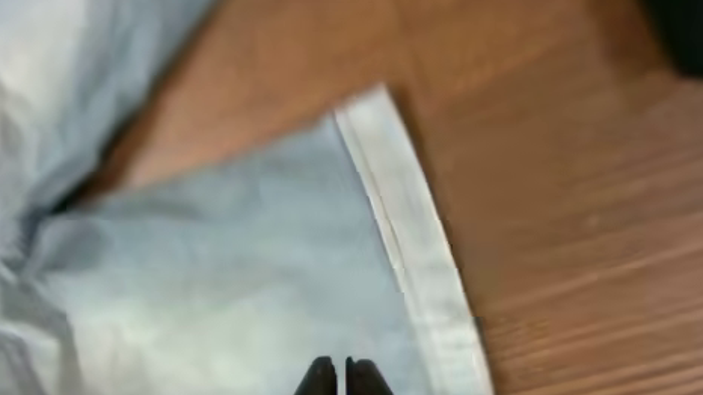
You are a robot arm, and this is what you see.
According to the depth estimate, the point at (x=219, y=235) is 32.9 cm from the camera.
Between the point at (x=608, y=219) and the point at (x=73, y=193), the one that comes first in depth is the point at (x=608, y=219).
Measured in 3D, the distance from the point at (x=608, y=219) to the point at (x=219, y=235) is 23.7 cm.
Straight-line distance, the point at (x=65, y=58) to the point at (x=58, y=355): 22.8 cm.
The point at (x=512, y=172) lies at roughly 27.3 cm from the camera.
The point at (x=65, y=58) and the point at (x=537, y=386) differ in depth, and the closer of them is the point at (x=537, y=386).
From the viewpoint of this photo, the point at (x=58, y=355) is 37.1 cm away.
